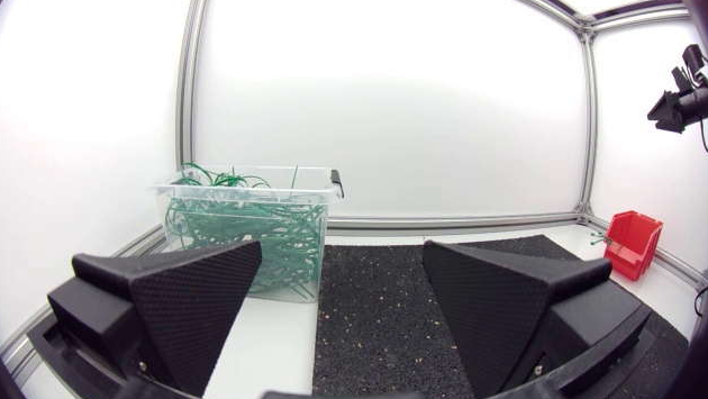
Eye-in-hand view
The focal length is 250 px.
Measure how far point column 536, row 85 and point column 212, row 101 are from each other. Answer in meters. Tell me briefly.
The 3D distance between point column 536, row 85 and point column 212, row 101 comes to 0.951 m.
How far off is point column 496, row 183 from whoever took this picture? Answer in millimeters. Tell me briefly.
Seen from the camera, point column 496, row 183 lies at a depth of 665 mm.
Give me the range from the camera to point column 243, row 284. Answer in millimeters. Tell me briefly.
The camera is separated from point column 243, row 284 by 98 mm.
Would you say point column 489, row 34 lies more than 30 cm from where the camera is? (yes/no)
yes
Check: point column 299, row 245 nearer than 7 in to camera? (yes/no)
no
